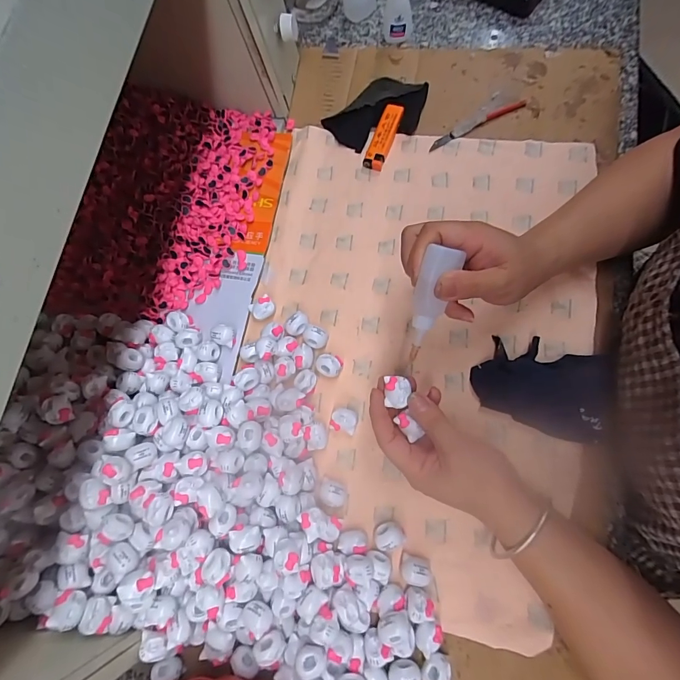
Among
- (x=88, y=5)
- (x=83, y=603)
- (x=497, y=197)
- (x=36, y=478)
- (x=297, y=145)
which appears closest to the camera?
(x=88, y=5)

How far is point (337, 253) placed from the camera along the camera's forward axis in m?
0.427

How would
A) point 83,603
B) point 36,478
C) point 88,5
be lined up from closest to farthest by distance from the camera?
point 88,5
point 83,603
point 36,478

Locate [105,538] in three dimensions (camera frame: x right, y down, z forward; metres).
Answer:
(-0.191, 0.161, 0.314)

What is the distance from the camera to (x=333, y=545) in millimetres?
339

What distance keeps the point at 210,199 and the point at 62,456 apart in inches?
11.80

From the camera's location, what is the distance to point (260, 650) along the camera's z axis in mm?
302

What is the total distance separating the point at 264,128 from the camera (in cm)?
45.5

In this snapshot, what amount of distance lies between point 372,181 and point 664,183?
10.45 inches

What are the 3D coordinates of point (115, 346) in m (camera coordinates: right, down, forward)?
(-0.223, 0.006, 0.384)

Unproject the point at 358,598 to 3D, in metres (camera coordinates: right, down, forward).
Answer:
(0.015, 0.210, 0.315)

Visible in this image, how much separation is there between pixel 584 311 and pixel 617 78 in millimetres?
278

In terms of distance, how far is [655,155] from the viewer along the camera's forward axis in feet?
1.080

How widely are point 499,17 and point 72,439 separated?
66.4 centimetres

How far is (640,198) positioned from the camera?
319 millimetres

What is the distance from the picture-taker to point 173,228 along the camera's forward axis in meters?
0.440

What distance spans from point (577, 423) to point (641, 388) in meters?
0.067

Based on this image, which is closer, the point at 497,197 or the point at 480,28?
the point at 497,197

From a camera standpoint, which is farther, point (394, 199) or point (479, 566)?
point (394, 199)

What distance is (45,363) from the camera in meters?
0.400

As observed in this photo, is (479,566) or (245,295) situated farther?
(245,295)

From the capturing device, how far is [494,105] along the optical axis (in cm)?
43.9

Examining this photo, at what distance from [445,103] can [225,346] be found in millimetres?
374
